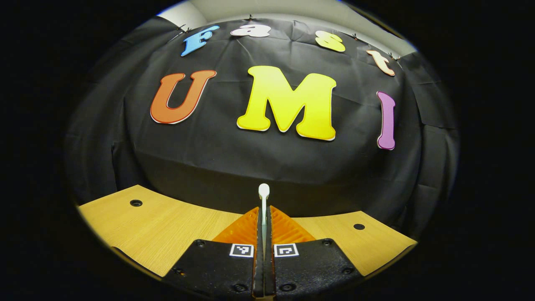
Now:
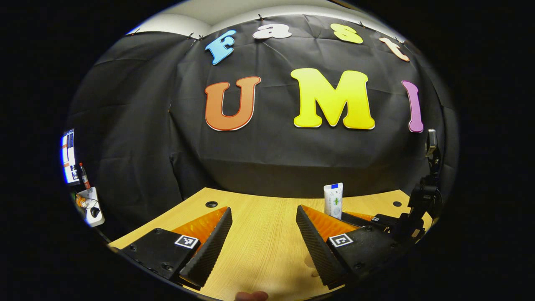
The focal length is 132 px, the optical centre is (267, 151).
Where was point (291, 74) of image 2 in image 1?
[249, 70]
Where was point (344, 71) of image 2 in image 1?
[310, 73]
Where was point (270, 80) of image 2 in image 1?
[225, 75]
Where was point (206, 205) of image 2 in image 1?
[131, 202]
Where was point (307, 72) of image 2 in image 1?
[266, 69]
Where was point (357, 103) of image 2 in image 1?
[317, 109]
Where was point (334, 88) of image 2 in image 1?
[293, 89]
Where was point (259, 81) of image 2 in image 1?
[214, 75]
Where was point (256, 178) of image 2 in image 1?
[185, 183]
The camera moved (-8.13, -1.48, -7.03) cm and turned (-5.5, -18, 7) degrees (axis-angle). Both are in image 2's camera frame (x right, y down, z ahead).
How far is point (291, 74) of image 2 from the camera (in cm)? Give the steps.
Same point in image 1: (249, 70)
Lens distortion: too large to triangulate
Depth by eye ~ 43.2 cm
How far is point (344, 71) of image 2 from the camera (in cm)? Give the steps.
Same point in image 1: (310, 73)
Lens distortion: too large to triangulate
Depth by eye ~ 36.9 cm
